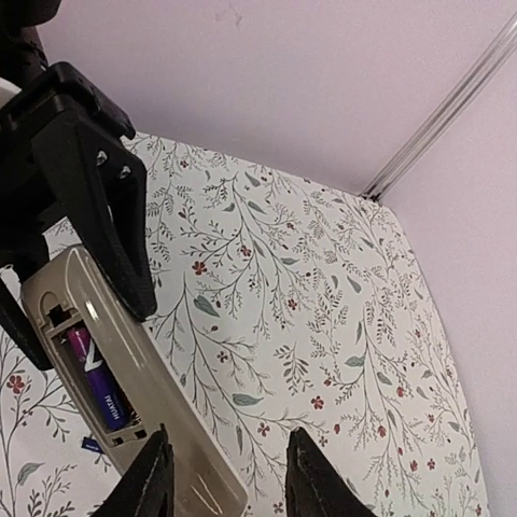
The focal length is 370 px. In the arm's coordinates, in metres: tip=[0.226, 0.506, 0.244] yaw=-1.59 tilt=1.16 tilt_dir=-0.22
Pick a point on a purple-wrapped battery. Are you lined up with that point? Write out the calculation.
Purple-wrapped battery: at (100, 379)
Where the gripper would land, going straight down: (184, 459)
Offset right in the picture ~ -0.035 m
Offset up in the picture ~ 0.028 m
Picture right, in the arm's axes = (cos(yaw), sin(yaw)) = (cos(-1.59), sin(-1.59)) = (-0.019, -1.000)
Picture up, in the arm's axes = (-sin(yaw), cos(yaw)) = (1.000, -0.019)
Move = offset right * picture right + offset up * picture up = -0.035 * (-0.019, -1.000) + 0.028 * (1.000, -0.019) = (0.029, 0.034) m
Target = tip + move = (0.226, 0.506) + (0.029, 0.034) = (0.255, 0.540) m
Distance to move = sqrt(0.029**2 + 0.034**2) = 0.045 m
Lined up (within 0.02 m)? 0.045 >= 0.02, so no
